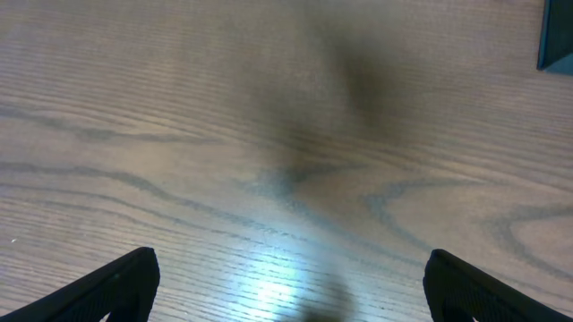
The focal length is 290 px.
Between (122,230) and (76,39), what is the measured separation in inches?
8.77

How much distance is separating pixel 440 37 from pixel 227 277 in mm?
311

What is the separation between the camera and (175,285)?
27.7cm

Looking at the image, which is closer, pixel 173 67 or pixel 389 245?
pixel 389 245

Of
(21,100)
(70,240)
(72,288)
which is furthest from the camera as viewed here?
(21,100)

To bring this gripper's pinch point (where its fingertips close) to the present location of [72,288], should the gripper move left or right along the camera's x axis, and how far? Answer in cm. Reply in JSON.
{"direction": "left", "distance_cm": 4.8}

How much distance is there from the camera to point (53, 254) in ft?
0.964

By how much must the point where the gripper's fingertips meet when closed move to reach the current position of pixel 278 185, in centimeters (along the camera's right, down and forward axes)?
(-0.9, -1.1, 18.5)

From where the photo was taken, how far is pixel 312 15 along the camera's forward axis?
30.0cm

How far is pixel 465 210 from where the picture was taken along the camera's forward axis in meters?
0.260

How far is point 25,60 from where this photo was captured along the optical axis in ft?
1.079

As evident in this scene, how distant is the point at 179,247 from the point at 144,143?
11.2 cm

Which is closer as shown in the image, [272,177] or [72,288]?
[72,288]

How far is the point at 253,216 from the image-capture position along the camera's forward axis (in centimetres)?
27.8

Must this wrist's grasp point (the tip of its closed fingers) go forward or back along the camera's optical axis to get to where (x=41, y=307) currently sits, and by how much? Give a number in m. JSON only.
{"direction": "back", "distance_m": 0.037}

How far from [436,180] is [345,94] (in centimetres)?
11.7

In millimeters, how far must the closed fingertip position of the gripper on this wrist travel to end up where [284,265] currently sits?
185

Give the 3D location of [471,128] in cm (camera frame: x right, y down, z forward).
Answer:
(17.0, -3.1, 26.9)

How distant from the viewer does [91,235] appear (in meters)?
0.292

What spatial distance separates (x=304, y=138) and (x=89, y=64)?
254 mm

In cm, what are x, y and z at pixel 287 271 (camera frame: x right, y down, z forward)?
(-0.1, 10.2, 26.8)

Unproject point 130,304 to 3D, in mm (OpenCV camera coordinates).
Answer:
(-45, 41, 82)

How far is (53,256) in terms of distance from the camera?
0.963 feet

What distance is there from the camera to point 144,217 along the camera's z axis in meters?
0.289

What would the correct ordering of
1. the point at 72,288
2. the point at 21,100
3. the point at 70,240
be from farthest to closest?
the point at 21,100
the point at 70,240
the point at 72,288

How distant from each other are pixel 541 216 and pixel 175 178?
34.0 cm

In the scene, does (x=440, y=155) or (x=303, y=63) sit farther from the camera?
(x=303, y=63)
